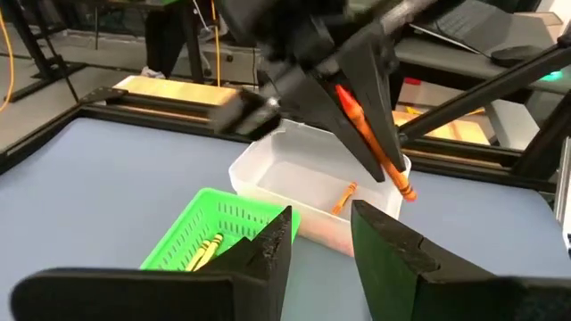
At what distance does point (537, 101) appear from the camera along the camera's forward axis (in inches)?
31.21

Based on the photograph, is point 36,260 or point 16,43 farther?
point 16,43

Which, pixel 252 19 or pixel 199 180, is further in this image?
pixel 199 180

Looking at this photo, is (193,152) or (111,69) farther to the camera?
(111,69)

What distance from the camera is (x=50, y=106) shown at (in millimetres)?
2021

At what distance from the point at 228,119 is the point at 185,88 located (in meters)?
0.461

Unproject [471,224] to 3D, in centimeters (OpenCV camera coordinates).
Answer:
(22.6, 7.5, 35.4)

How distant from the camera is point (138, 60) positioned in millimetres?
2711

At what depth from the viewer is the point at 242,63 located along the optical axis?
9.164 feet

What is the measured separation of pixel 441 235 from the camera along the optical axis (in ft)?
1.116

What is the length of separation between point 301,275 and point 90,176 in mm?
315

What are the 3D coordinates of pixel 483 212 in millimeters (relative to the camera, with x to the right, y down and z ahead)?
(251, 63, 368)

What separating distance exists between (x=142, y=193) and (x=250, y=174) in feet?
0.478

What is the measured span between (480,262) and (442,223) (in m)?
0.057

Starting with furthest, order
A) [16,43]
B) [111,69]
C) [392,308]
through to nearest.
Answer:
[16,43] > [111,69] > [392,308]

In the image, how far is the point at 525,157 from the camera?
39.0cm

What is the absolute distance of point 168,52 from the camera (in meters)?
2.025

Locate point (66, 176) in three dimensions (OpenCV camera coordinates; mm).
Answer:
(-304, 17, 392)

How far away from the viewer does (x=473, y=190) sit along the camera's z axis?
0.397 metres

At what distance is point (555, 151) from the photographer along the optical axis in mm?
363

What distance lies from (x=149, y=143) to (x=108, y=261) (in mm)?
208

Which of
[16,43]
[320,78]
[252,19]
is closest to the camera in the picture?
[252,19]

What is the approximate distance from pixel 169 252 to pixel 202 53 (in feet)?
7.599
